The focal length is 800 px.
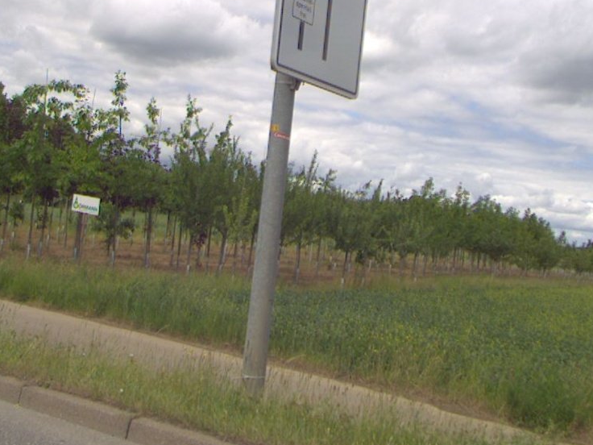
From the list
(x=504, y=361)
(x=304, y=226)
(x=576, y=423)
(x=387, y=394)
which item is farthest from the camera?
(x=304, y=226)

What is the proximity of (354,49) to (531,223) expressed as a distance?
77.2 m

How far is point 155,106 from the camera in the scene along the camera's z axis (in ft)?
92.2

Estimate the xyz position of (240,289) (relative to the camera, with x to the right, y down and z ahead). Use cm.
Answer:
(-164, 183, 2258)

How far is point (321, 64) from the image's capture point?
629 cm

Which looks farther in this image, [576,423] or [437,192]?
[437,192]

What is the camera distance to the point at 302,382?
11864 millimetres

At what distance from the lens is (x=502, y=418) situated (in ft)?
37.4

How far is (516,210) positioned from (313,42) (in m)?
73.5

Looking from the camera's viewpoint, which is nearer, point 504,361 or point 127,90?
point 504,361

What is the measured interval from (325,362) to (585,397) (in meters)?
3.91

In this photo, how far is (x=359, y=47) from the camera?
265 inches

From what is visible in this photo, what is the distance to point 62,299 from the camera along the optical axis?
618 inches

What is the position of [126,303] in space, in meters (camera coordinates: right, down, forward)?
(-3.31, 1.52, 15.20)

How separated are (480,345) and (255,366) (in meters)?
4.90

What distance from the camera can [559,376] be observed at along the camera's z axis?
11.8 meters

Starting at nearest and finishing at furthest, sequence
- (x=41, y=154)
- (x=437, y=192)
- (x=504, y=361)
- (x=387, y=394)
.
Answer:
(x=387, y=394)
(x=504, y=361)
(x=41, y=154)
(x=437, y=192)

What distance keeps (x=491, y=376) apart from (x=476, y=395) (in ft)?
1.84

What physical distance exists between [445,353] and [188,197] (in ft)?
46.7

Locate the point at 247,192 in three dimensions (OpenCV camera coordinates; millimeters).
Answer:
(-1687, -982, 26865)

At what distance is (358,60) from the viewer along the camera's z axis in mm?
6722

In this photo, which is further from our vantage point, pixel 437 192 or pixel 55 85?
pixel 437 192

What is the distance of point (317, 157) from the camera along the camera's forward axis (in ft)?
107
